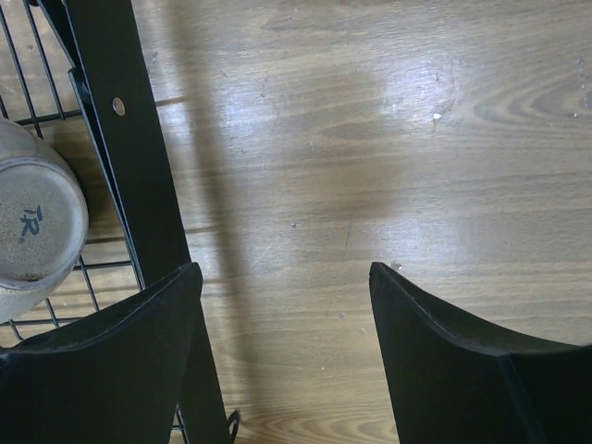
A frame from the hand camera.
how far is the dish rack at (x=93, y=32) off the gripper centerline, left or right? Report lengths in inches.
left: 3.0 in
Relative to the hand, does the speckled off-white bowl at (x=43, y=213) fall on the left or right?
left
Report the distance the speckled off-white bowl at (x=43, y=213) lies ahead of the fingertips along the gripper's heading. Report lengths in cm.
3.0 cm
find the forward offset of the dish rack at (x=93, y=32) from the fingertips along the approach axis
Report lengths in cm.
7.4 cm
